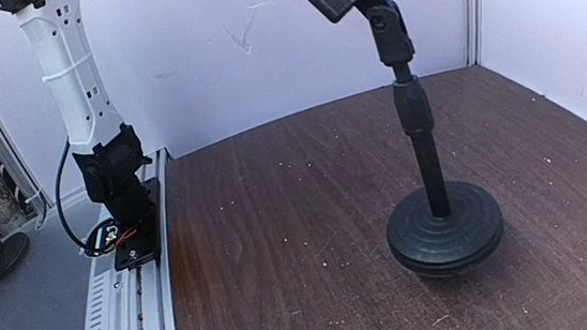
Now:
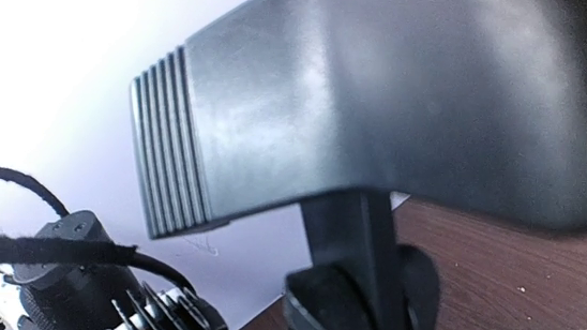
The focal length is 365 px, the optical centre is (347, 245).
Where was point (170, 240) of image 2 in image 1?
[210, 23]
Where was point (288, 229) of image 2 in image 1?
[327, 53]
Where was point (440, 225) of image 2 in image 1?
[478, 95]
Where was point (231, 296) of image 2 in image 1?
[249, 99]
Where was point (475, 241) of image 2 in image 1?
[509, 114]
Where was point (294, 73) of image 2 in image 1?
out of view
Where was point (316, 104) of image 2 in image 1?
out of view
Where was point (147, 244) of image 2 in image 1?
[185, 20]
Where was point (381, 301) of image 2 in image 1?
moved
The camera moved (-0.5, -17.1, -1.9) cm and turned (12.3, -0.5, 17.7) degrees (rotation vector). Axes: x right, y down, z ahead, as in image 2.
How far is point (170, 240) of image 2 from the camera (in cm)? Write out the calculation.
In image 1: (210, 23)
Lens distortion: too large to triangulate
Depth: about 61.1 cm
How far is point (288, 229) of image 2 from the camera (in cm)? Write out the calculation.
In image 1: (327, 53)
Lens distortion: too large to triangulate
Depth: about 72.2 cm
